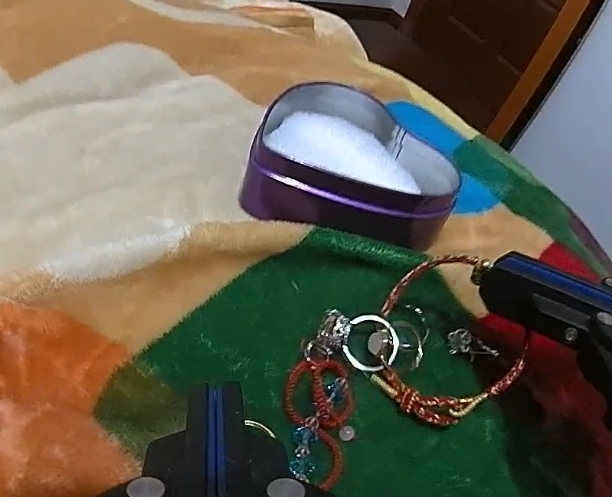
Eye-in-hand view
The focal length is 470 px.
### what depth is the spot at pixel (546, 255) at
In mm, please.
approximately 248 millimetres

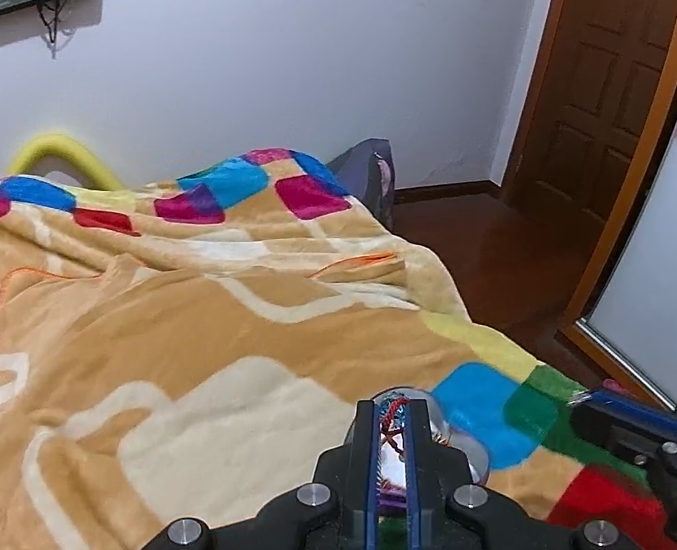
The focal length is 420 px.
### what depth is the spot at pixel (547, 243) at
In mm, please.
approximately 1836 millimetres

